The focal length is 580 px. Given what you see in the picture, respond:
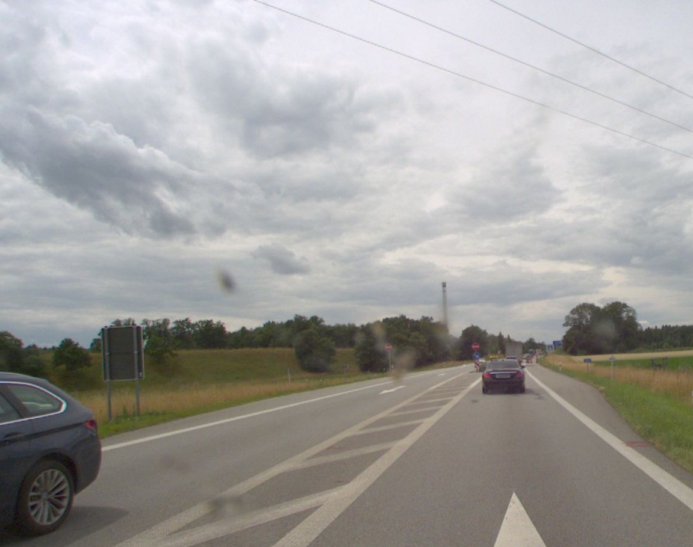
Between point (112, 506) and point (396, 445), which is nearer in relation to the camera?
point (112, 506)

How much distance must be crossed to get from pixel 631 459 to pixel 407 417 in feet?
26.3

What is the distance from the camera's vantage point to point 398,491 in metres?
6.48

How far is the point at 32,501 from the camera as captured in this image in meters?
5.78

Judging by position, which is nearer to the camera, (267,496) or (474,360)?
(267,496)

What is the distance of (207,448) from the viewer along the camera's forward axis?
430 inches

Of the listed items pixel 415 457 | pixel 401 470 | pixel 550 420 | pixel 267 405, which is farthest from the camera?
pixel 267 405

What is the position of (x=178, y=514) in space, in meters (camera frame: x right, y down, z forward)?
(-1.60, 2.37, 6.11)

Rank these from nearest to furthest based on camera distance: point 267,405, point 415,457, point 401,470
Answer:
point 401,470 < point 415,457 < point 267,405

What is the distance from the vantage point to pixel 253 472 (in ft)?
27.2

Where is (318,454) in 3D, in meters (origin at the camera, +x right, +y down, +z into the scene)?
(-0.40, 2.86, 9.47)

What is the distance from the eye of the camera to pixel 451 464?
786cm

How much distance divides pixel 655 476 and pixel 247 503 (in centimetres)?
471

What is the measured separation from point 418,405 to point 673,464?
485 inches

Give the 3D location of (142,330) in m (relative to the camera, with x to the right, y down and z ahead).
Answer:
(-5.87, 1.80, 19.63)

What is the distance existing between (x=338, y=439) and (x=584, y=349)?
3413 centimetres

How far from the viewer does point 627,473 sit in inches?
256

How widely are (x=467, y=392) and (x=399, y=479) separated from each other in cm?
1817

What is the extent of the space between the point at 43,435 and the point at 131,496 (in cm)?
148

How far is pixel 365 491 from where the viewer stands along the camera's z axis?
6508 mm

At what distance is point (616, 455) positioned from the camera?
25.5ft

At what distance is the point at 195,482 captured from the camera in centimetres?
770

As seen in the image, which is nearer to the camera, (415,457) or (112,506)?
(112,506)
